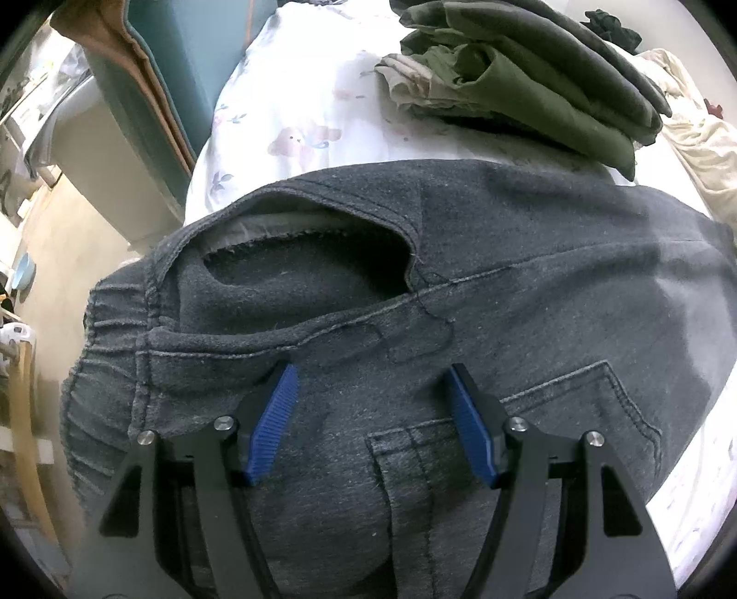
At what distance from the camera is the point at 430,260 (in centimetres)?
12.3

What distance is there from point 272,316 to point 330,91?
8.65 inches

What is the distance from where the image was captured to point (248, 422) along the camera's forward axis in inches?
2.80

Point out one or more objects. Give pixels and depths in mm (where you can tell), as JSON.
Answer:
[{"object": "teal board", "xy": [188, 61]}, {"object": "white floral bedsheet", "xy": [303, 124], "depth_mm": 187}]

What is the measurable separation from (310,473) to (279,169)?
17.7cm

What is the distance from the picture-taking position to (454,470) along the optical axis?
0.306 ft

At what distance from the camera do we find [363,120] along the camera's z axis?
0.203 meters

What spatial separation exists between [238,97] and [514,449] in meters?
0.293

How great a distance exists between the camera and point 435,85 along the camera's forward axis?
0.565ft

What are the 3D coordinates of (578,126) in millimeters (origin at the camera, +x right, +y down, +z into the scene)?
(171, -139, 155)

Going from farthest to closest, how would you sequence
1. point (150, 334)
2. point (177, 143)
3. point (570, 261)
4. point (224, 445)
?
1. point (177, 143)
2. point (570, 261)
3. point (150, 334)
4. point (224, 445)

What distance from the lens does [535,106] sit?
14.9 centimetres

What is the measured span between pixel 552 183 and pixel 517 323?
0.325 ft

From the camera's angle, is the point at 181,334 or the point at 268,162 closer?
the point at 181,334

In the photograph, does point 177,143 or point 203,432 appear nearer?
point 203,432

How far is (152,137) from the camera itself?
14.5 cm

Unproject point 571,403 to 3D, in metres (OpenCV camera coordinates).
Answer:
(0.101, 0.054, 0.108)

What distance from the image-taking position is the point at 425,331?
0.120 meters
